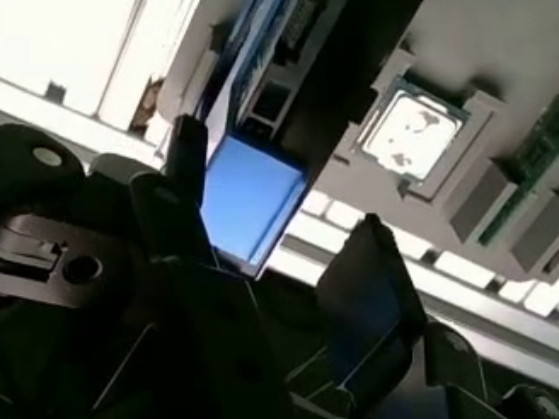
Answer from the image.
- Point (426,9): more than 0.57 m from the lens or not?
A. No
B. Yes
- A
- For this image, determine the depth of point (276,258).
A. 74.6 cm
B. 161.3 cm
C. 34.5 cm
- C
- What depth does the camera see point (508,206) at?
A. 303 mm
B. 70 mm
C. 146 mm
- A
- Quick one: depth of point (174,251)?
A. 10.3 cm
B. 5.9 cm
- A
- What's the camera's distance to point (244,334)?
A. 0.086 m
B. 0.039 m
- A
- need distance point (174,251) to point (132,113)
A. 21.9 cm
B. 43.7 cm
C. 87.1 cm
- A
